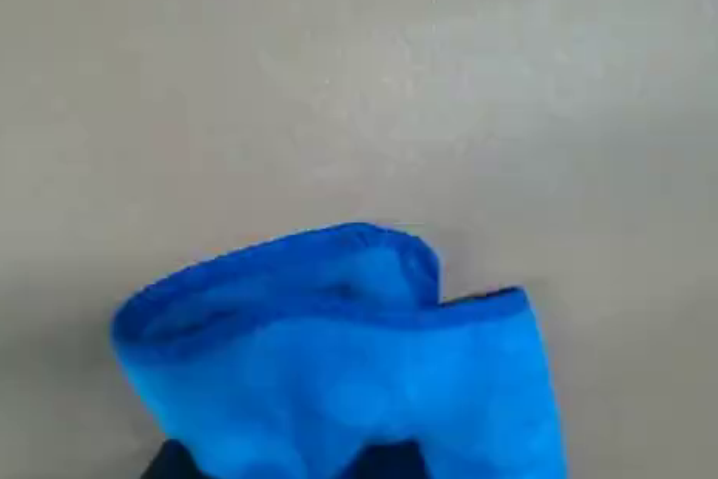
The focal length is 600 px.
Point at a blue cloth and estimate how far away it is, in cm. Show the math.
Pixel: (297, 349)
Edge pixels: (202, 467), (550, 389)
Span in the image = sqrt((550 - 202)^2 + (467 - 389)^2) = 357 px
Physical span: about 8.5 cm
Distance = focal length * physical span / span in the image = 600 * 8.5 / 357 = 14.3 cm
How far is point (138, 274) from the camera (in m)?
0.16
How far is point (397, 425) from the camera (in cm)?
13.5
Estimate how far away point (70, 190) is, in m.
0.16
